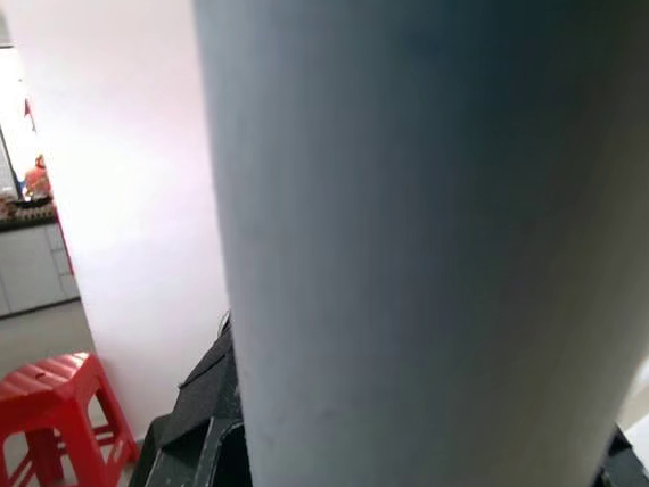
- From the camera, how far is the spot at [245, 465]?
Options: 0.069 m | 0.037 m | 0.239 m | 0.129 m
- 0.069 m
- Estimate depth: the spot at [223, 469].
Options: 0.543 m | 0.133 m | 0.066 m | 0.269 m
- 0.066 m
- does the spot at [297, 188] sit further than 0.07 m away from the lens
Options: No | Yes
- No
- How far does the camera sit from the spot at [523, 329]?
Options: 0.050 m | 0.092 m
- 0.050 m
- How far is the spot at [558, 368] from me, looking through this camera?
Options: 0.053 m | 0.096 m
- 0.053 m
